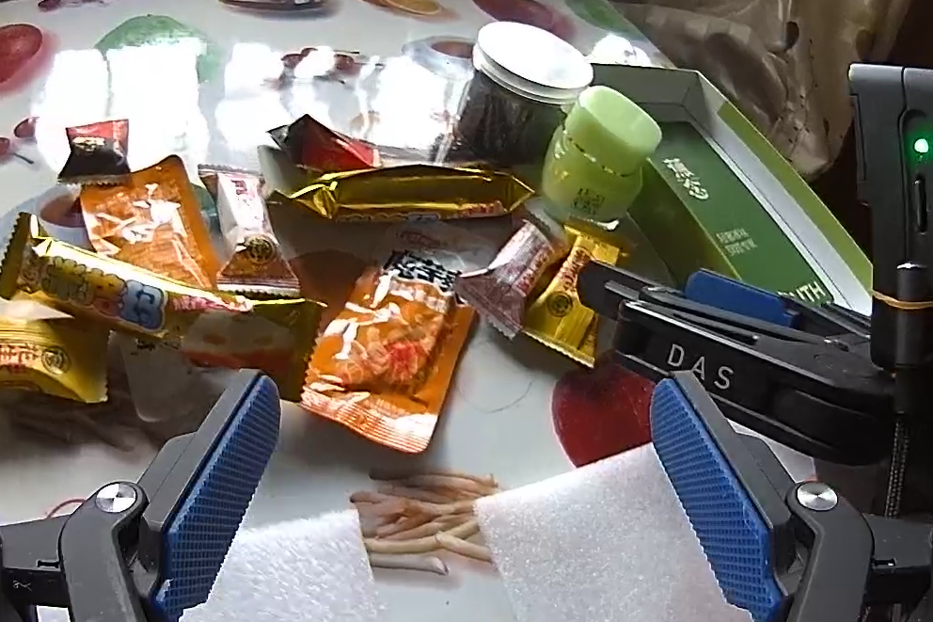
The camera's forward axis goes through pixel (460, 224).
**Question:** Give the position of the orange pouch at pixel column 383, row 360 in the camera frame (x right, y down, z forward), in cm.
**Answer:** (-3.0, 5.2, 22.0)

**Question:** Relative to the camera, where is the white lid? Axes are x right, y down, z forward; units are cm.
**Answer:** (3.5, -9.3, 31.1)

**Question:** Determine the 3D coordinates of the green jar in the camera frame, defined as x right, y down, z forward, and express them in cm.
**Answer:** (6.8, -2.9, 29.0)

